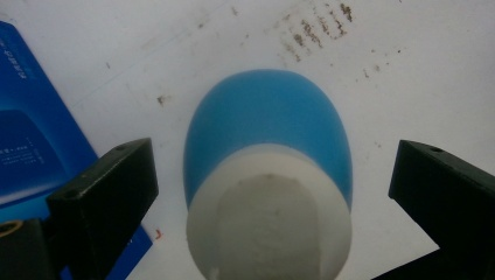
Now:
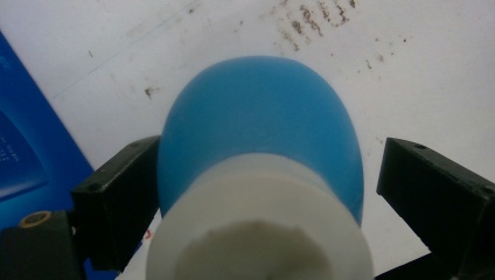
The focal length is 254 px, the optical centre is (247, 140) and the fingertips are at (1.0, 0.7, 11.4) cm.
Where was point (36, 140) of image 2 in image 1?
[58, 145]
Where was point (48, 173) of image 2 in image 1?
[68, 174]
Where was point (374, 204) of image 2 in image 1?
[376, 205]
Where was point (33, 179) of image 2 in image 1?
[56, 180]
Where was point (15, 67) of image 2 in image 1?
[40, 77]
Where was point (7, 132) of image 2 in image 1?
[34, 137]
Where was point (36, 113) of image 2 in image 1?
[58, 120]
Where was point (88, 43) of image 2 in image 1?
[105, 56]
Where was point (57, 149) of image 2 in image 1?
[76, 154]
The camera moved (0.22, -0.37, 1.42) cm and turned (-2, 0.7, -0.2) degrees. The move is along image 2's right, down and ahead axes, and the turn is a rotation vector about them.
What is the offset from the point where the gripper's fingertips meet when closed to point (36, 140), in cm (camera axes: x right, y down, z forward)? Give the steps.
Same point in image 1: (58, 145)
Lens distortion: small
Corrected for the turn = (58, 145) rotated by (2, -0.7, 0.2) degrees = (53, 135)
Parallax in x = 53 - 36 = 17 px
Pixels from centre = 53 - 247 = -194 px
Depth = (focal length × move right - pixels from centre × move ahead) / parallax = (254 × 0.22 - (-194) × 1.42) / 17 = (55.88 - (-275.48)) / 17 = 331.36 / 17 = 19.5 cm
Right of the camera ≈ -16.4 cm
Down from the camera ≈ 0.0 cm
From the fingertips = (right, down, depth) - fingertips = (-16.4, 0.0, 19.5) - (1.0, 0.7, 11.4) = (-17.4, -0.7, 8.1) cm
Between the fingers? no
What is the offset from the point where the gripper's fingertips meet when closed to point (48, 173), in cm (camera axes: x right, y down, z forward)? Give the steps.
Same point in image 1: (68, 174)
Lens distortion: small
Corrected for the turn = (68, 174) rotated by (2, -0.7, 0.2) degrees = (64, 165)
Parallax in x = 64 - 48 = 16 px
Pixels from centre = 64 - 247 = -183 px
Depth = (focal length × move right - pixels from centre × move ahead) / parallax = (254 × 0.22 - (-183) × 1.42) / 16 = (55.88 - (-259.86)) / 16 = 315.74 / 16 = 19.7 cm
Right of the camera ≈ -15.6 cm
Down from the camera ≈ 2.6 cm
From the fingertips = (right, down, depth) - fingertips = (-15.6, 2.6, 19.7) - (1.0, 0.7, 11.4) = (-16.6, 1.9, 8.3) cm
Between the fingers? no
